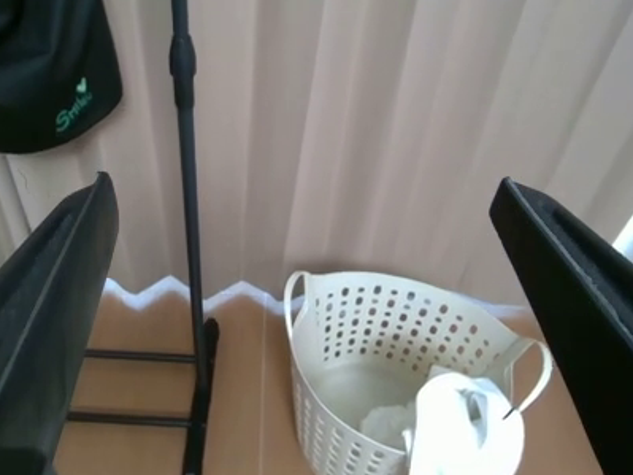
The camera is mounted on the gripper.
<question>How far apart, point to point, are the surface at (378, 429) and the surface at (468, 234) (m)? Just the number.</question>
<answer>0.506</answer>
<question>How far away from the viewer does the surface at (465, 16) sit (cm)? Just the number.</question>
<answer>90.6</answer>
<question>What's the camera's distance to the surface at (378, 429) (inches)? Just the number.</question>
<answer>44.6</answer>
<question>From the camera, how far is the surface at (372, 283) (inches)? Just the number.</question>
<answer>43.3</answer>
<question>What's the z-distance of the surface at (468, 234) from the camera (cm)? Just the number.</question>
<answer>128.3</answer>
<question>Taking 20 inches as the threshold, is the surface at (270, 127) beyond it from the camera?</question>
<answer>Yes.</answer>
